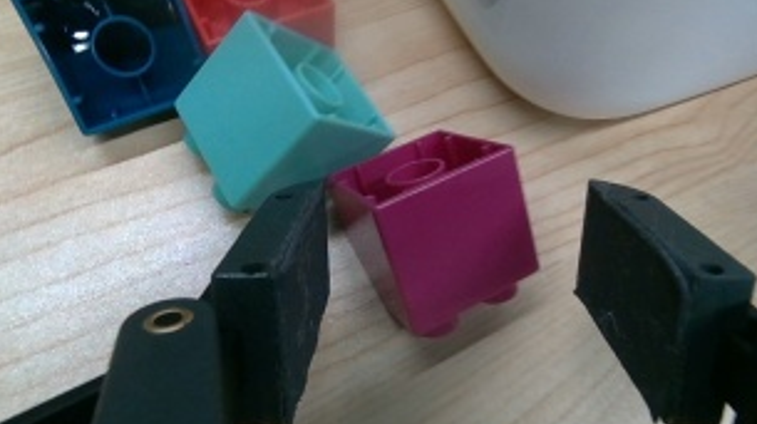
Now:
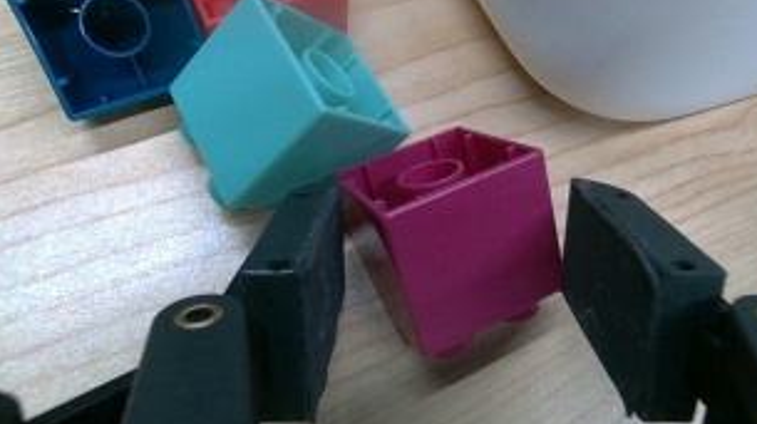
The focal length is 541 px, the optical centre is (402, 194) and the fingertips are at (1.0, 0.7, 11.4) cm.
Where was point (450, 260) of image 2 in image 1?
[435, 246]
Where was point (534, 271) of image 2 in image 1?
[512, 256]
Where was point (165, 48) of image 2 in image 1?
[168, 67]
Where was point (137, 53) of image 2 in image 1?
[143, 72]
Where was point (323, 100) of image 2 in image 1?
[316, 109]
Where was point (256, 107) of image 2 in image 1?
[256, 117]
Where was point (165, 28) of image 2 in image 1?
[168, 49]
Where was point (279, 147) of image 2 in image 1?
[277, 152]
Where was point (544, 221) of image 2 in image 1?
[518, 211]
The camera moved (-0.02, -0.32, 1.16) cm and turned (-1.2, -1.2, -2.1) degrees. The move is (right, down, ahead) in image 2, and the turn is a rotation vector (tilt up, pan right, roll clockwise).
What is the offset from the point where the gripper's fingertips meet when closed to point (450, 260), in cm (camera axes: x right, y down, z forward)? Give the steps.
In image 1: (435, 246)
Lens distortion: small
Without the rotation = (435, 246) rotated by (1.2, 1.2, 2.1) degrees = (445, 236)
Disparity in y = 236 − 260 = -24 px
Pixels from centre = 236 − 194 = 42 px
Depth = (focal length × move down − pixels from centre × move ahead) / disparity = (541 × (-0.32) − 42 × 1.16) / (-24) = (-173.12 − 48.72) / (-24) = -221.84 / (-24) = 9.2 cm
Right of the camera = (x − centre x) × depth / focal length = (450 − 402) × 9.2 / 541 = 0.8 cm
Down from the camera = (y − centre y) × depth / focal length = (260 − 194) × 9.2 / 541 = 1.1 cm
Offset = (right, down, depth) − fingertips = (0.8, 1.1, 9.2) − (1.0, 0.7, 11.4) = (-0.2, 0.4, -2.2) cm
Between the fingers? yes
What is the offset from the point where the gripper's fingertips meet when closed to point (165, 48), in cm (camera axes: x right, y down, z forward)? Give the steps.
In image 1: (168, 67)
Lens distortion: small
Without the rotation = (168, 67) rotated by (1.2, 1.2, 2.1) degrees = (185, 48)
Disparity in x = 185 − 165 = 20 px
Pixels from centre = 185 − 402 = -217 px
Depth = (focal length × move right − pixels from centre × move ahead) / disparity = (541 × (-0.02) − (-217) × 1.16) / 20 = (-10.82 − (-251.72)) / 20 = 240.9 / 20 = 12.0 cm
Right of the camera = (x − centre x) × depth / focal length = (165 − 402) × 12.0 / 541 = -5.3 cm
Down from the camera = (y − centre y) × depth / focal length = (48 − 194) × 12.0 / 541 = -3.2 cm
Offset = (right, down, depth) − fingertips = (-5.3, -3.2, 12.0) − (1.0, 0.7, 11.4) = (-6.3, -3.9, 0.6) cm
Between the fingers? no
